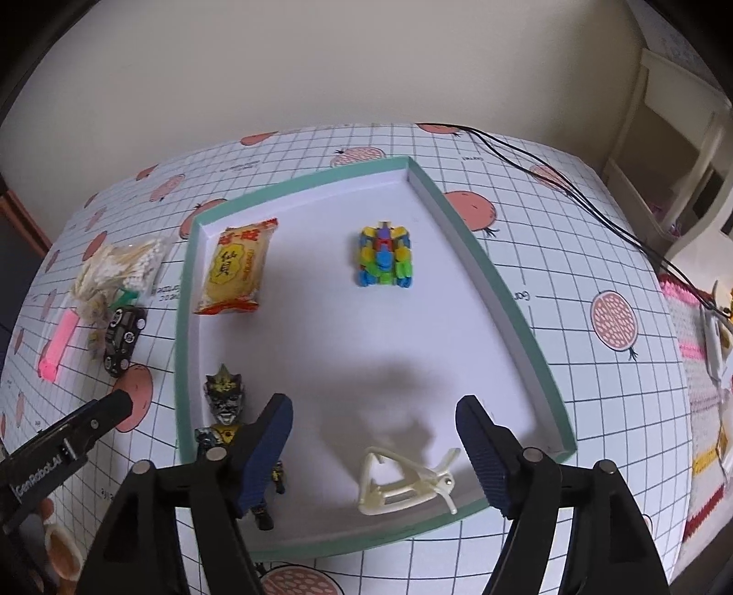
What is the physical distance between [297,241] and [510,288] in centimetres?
19.2

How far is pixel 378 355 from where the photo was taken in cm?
18.8

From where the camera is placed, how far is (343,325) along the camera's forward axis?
0.202 meters

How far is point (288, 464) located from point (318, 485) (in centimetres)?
2.4

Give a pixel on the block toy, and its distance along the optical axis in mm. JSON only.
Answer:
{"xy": [384, 256], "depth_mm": 193}

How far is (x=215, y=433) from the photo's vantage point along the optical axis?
0.494ft

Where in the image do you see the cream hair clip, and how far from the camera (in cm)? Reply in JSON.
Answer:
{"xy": [403, 480], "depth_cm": 14.6}

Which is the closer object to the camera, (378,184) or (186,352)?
(186,352)

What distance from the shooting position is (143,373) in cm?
19.6

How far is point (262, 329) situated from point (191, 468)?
6.03 inches

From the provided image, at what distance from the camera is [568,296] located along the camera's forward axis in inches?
7.85

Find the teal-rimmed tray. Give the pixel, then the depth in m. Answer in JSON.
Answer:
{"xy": [458, 320], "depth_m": 0.193}

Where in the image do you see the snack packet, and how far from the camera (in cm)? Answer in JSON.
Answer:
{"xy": [236, 267], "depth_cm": 21.5}

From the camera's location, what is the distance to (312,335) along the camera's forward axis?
20.1cm

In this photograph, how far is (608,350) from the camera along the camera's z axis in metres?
0.169

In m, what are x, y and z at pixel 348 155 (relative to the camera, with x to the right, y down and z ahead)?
(-0.024, -0.213, 0.322)

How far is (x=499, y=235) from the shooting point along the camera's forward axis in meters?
0.240

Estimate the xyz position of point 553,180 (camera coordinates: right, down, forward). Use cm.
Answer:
(24.5, -18.4, 27.9)

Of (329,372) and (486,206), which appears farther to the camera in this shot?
(486,206)

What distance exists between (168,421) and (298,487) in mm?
119
